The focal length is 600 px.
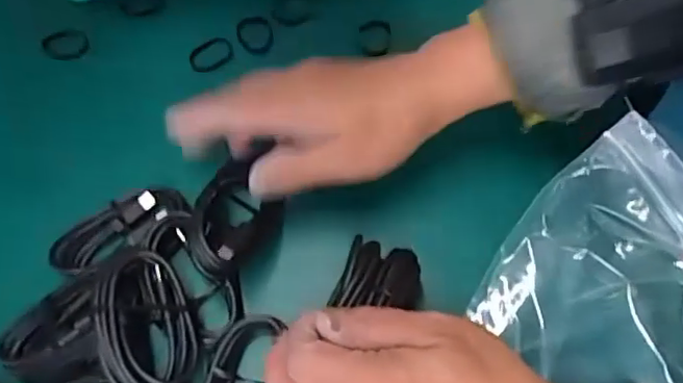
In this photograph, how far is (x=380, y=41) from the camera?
1.307ft

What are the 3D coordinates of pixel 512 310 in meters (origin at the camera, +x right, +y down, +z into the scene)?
(0.088, 0.061, 0.308)

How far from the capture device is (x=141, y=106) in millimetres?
443

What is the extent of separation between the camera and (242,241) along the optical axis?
312mm

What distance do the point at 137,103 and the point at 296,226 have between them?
0.544 ft

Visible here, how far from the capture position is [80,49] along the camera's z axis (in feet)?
1.316

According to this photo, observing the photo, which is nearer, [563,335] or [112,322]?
[112,322]

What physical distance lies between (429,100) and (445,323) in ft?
0.356

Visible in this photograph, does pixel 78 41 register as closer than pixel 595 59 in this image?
No

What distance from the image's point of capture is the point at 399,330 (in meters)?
0.259

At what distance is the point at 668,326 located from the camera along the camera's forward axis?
31.1cm

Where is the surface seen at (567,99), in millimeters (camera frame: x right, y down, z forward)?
(111, -45, 295)

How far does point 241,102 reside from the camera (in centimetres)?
30.8

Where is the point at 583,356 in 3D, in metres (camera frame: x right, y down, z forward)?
(0.125, 0.085, 0.311)

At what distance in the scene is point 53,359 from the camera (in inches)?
11.69

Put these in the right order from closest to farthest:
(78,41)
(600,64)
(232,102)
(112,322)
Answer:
(600,64)
(112,322)
(232,102)
(78,41)

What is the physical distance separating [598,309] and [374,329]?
131 millimetres

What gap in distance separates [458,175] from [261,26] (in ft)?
0.544

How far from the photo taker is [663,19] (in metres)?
0.241

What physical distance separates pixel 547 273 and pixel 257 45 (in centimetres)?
23.2

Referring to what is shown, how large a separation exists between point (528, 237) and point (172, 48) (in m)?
0.273

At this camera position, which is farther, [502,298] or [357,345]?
[502,298]

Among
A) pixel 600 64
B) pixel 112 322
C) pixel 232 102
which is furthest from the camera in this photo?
pixel 232 102
